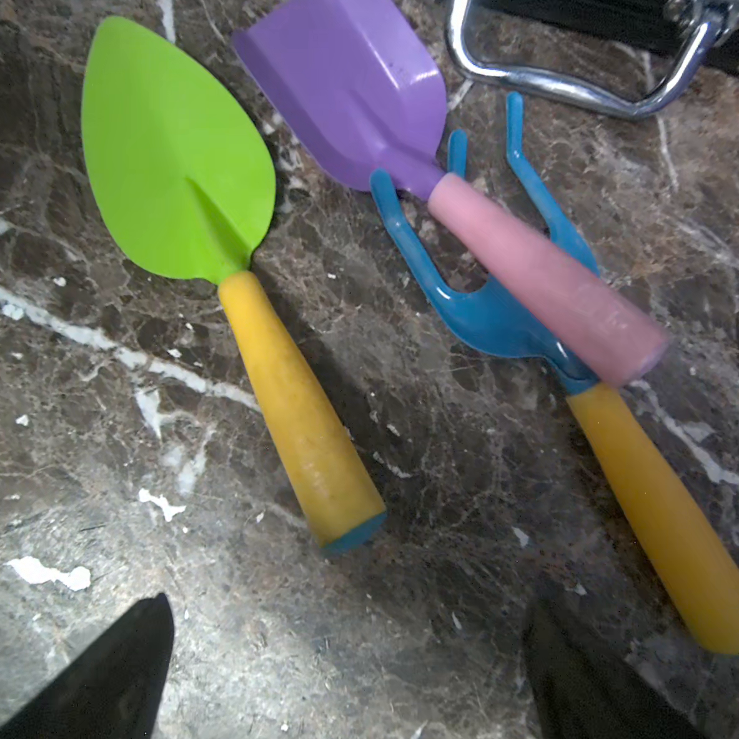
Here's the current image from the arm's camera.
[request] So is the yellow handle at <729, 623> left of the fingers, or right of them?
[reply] right
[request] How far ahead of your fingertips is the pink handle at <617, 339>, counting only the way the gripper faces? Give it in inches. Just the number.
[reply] 2.9
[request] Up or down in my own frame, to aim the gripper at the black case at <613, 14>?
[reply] up
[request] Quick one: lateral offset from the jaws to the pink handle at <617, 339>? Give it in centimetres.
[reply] 9.4 to the right
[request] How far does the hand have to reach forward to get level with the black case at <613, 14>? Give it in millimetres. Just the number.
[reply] 177
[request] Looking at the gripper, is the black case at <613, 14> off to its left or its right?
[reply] right
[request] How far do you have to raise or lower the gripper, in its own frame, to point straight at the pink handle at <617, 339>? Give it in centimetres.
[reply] 3.3 up
